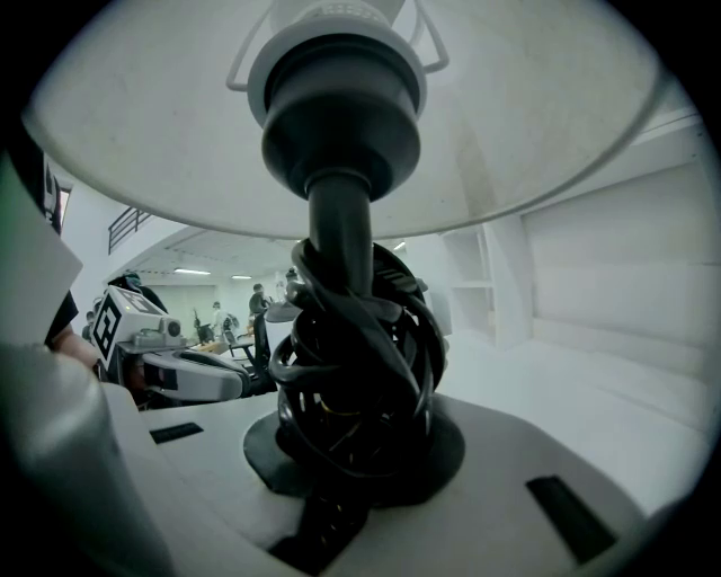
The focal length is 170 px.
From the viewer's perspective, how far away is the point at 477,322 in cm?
77.2

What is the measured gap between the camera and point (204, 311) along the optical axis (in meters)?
3.250

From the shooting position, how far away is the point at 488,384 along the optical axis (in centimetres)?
37.1

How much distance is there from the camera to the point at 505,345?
0.495 metres

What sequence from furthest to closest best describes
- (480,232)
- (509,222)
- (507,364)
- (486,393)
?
1. (480,232)
2. (509,222)
3. (507,364)
4. (486,393)

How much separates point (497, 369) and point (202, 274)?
514.7cm

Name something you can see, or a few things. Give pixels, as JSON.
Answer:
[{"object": "black cord", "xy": [361, 362]}, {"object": "lamp", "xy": [339, 215]}]

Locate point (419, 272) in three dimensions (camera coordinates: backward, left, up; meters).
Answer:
(-1.543, -0.546, 0.165)

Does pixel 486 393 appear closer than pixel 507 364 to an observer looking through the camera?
Yes

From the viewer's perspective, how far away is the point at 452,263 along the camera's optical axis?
0.747 meters

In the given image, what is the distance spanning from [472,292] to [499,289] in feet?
0.970

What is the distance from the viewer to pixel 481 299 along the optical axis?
0.776m

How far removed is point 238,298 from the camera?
3341mm

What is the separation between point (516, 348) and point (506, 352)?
49 millimetres

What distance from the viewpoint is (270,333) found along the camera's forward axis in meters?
0.972

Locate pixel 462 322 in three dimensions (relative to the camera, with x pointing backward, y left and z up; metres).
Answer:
(-0.766, -0.501, -0.164)

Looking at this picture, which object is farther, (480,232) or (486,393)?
(480,232)

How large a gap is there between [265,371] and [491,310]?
63.02 inches
